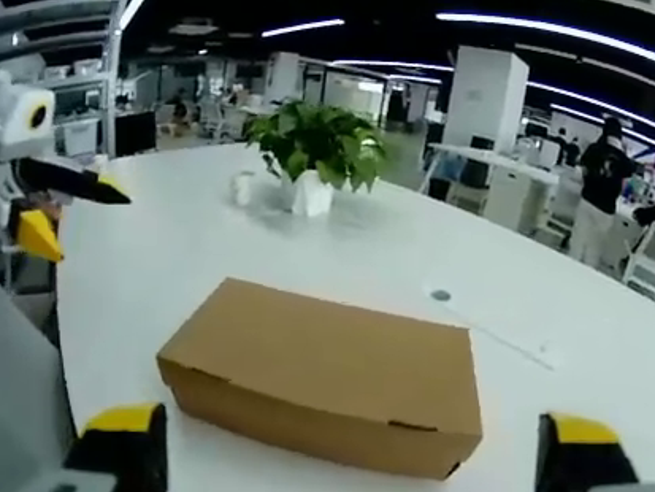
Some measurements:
Assess if the surface at <310, 172> is at a larger distance from the camera than the surface at <520, 96>. Return JSON.
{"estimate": false}
Assess if the surface at <264, 146> is at a larger distance from the camera than the surface at <586, 129>. Return JSON.
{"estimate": false}
Assess if the surface at <555, 126> is at a larger distance from the camera than the surface at <411, 465>. Return JSON.
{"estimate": true}
Distance of the surface at <411, 465> relative to the surface at <264, 146>, in m? Return JSON.
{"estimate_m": 0.77}
Estimate the camera's range to the surface at <83, 103>. [m] Return JSON.
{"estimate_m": 3.75}
Distance between the surface at <520, 96> and the surface at <83, 103> please
[m] Return JSON.
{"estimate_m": 7.30}
